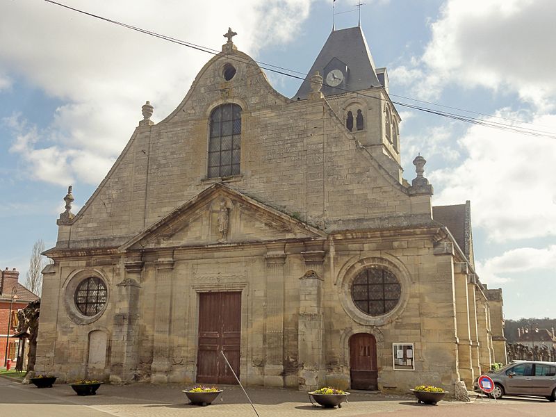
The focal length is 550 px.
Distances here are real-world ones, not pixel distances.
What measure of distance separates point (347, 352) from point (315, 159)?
251 inches

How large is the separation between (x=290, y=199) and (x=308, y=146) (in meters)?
1.94

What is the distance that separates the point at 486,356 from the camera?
76.9 ft

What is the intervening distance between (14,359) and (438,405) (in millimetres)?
34168

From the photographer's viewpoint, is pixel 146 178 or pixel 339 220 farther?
pixel 146 178

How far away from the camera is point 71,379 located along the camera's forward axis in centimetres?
2005

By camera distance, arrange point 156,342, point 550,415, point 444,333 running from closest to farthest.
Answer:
point 550,415 → point 444,333 → point 156,342

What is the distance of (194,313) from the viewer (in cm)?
1877

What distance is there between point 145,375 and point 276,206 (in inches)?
291

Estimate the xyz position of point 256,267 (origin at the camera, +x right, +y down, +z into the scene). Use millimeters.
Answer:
(-704, 1952, 18172)

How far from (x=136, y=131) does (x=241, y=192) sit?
18.5 ft

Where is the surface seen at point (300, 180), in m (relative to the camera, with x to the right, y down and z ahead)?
(0.77, -0.95, 18.53)

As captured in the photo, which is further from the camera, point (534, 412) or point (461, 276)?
point (461, 276)

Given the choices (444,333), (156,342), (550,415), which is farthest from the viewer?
(156,342)

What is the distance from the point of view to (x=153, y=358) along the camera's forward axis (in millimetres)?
18922

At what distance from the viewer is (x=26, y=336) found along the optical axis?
90.3 ft

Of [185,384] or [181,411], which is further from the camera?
[185,384]

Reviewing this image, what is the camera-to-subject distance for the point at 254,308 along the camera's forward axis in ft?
58.7

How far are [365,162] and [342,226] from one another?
2.25 metres

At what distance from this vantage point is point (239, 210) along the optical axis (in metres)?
18.8

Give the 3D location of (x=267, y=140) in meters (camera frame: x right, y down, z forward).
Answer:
(-0.36, -2.41, 19.48)

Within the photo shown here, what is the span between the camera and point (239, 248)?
60.7 feet

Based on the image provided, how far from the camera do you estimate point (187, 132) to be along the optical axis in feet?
68.6
